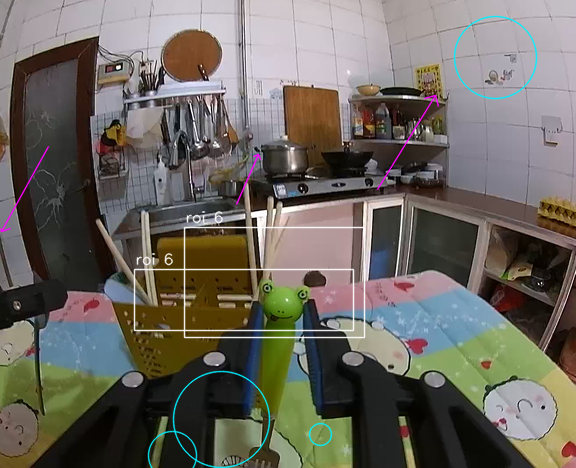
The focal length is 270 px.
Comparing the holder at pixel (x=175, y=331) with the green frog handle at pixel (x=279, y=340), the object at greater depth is the holder.
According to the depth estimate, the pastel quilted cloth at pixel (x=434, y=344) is 0.30 meters from the camera.
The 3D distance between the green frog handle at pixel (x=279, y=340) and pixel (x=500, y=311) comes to 1.54 meters.
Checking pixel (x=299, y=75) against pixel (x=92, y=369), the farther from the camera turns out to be pixel (x=299, y=75).
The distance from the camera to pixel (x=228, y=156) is 1.54 meters.
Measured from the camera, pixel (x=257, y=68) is 1.50 meters away.
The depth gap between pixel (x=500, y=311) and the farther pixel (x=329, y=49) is 0.59 meters.
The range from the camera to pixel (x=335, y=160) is 1.50 meters.
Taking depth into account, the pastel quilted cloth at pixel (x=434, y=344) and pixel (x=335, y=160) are 1.33 meters apart.
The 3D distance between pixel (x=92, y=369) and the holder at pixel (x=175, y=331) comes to 0.20 meters.
